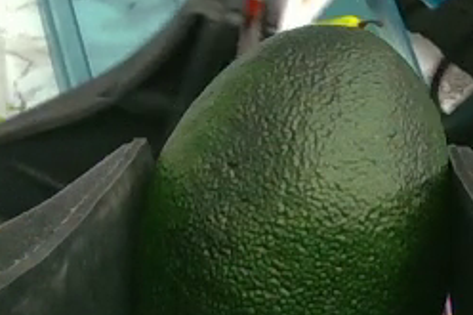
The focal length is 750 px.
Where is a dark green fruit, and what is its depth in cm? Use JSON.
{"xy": [290, 270], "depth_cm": 11.2}
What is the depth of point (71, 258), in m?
0.094
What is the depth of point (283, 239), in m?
0.113
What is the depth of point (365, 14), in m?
0.537
